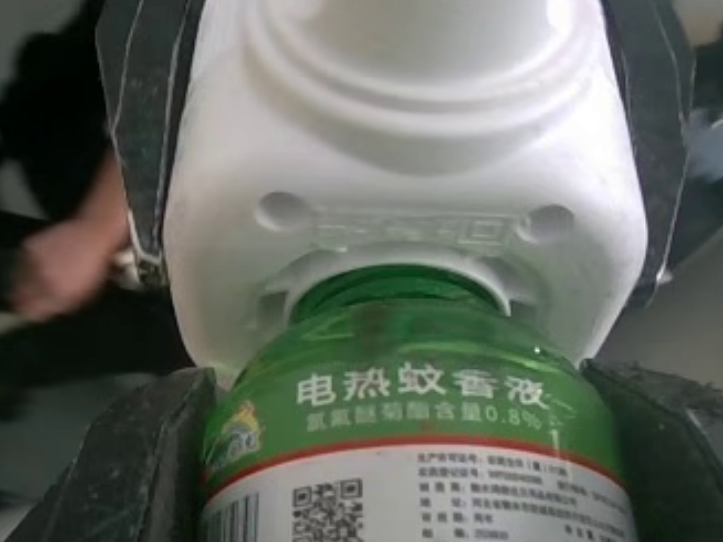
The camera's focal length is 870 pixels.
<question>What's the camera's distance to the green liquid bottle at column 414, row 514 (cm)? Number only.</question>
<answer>6.5</answer>
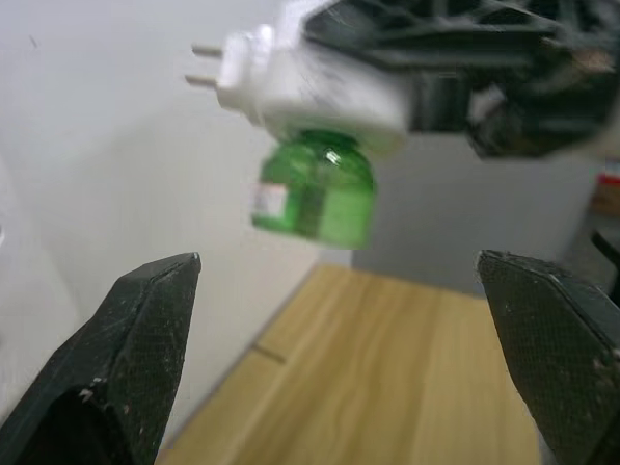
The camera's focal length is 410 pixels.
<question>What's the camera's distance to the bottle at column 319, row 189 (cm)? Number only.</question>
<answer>11.8</answer>
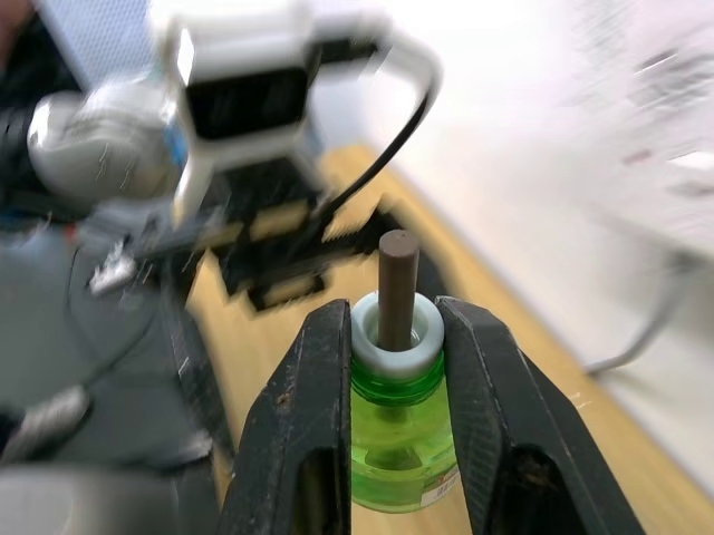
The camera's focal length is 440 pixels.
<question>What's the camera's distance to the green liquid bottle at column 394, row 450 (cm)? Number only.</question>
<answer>9.7</answer>
